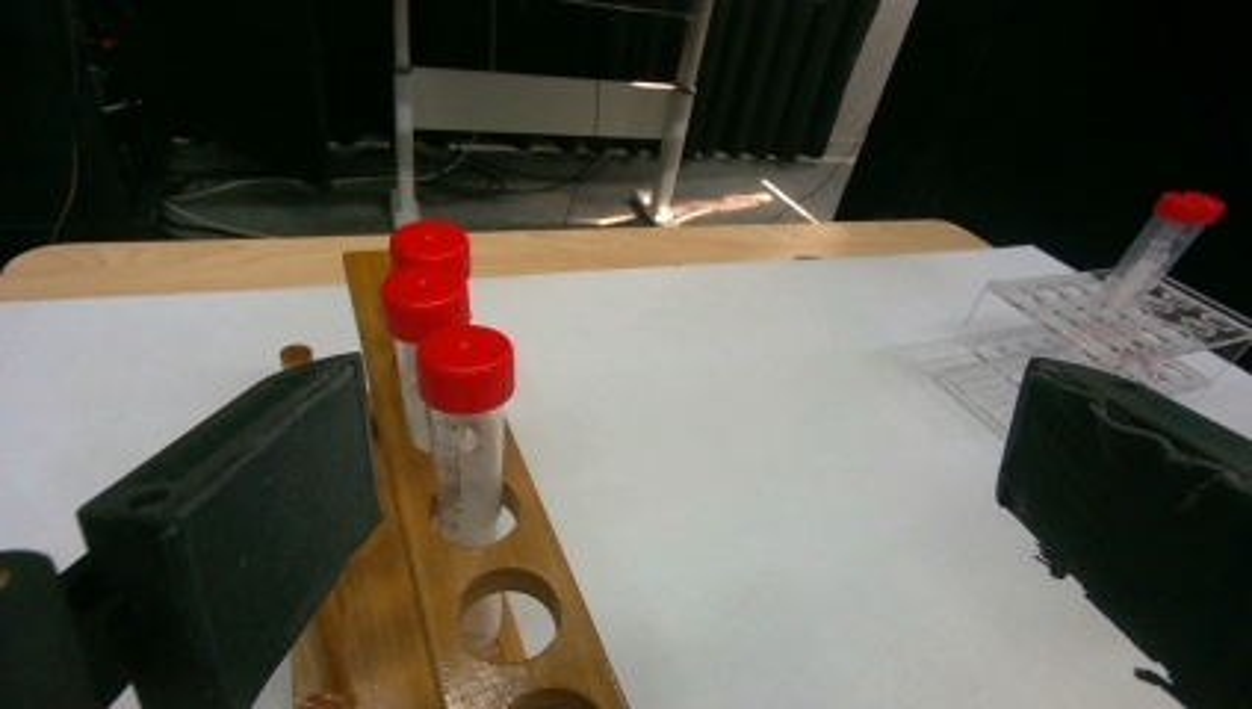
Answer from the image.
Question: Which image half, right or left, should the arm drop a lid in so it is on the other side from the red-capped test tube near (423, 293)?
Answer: Right.

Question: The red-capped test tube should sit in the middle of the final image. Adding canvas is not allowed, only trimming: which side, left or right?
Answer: Right.

